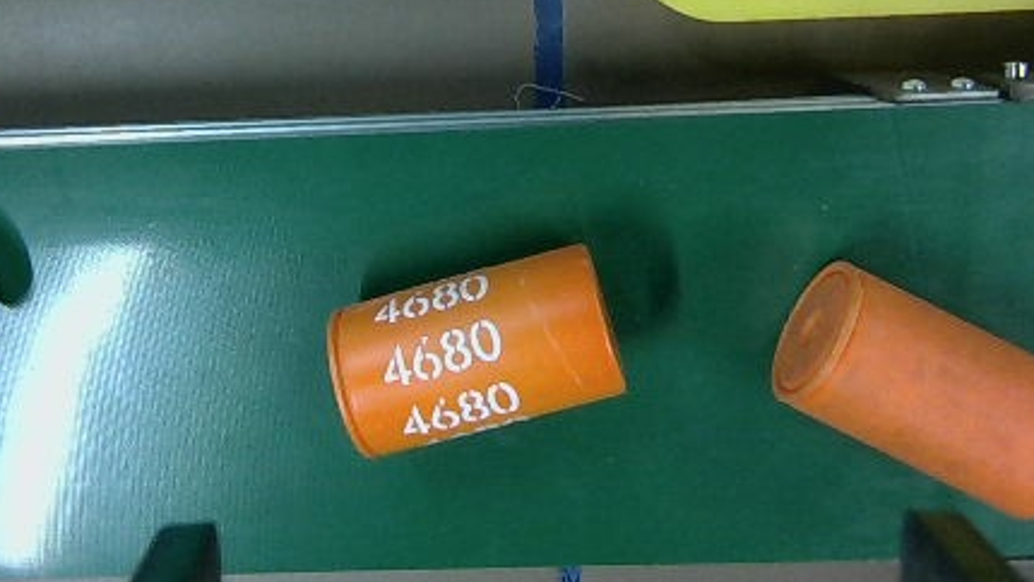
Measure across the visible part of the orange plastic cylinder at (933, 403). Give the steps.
Real size ≈ 4.4 cm
Endpoints: (904, 462), (973, 324)
Apparent size = √((973 − 904)² + (462 − 324)²) = 154 px
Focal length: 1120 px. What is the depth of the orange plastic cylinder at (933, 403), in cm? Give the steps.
Distance = focal length × real size / apparent size = 1120 × 4.4 / 154 = 32.0 cm
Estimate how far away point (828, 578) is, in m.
0.441
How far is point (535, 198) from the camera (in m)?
0.348
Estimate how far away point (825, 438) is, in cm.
35.9
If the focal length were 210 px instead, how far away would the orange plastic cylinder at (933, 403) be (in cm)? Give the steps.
Distance = focal length × real size / apparent size = 210 × 4.4 / 154 = 6.0 cm
